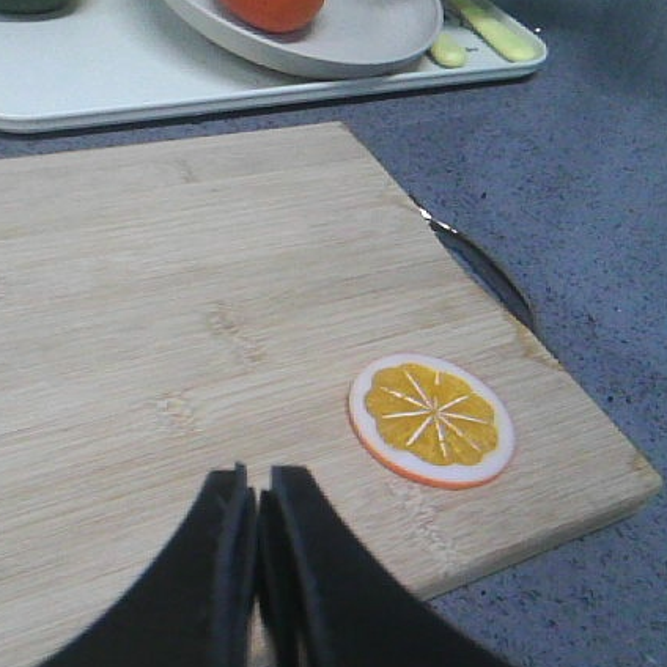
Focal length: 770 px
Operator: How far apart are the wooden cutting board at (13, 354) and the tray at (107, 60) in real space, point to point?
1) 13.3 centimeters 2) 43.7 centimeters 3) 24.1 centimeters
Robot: 3
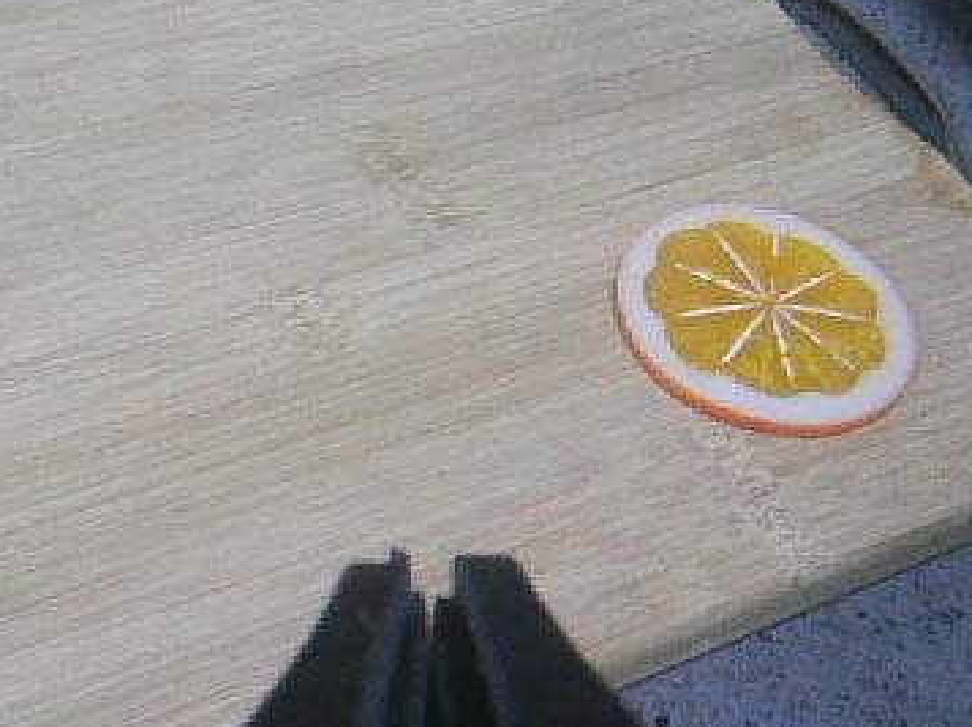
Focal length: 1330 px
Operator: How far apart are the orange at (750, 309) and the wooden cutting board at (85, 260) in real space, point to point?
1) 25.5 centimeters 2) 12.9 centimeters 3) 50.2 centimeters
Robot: 2
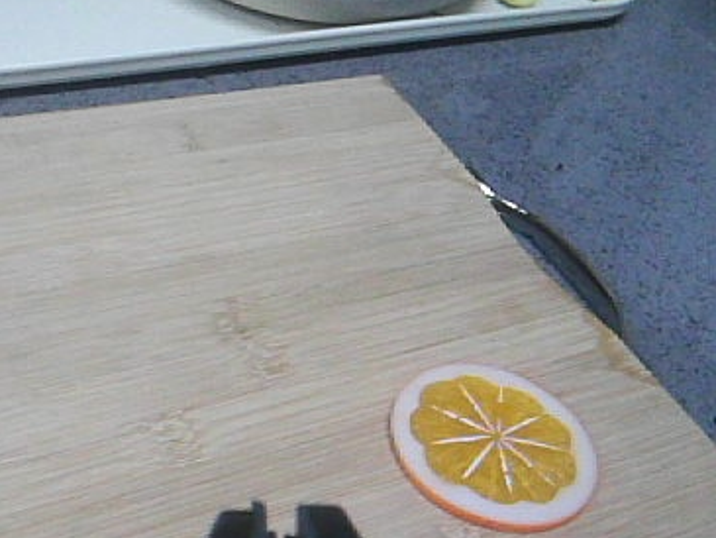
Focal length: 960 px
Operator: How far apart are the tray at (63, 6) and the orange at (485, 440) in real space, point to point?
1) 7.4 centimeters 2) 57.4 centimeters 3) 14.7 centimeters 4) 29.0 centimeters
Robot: 4
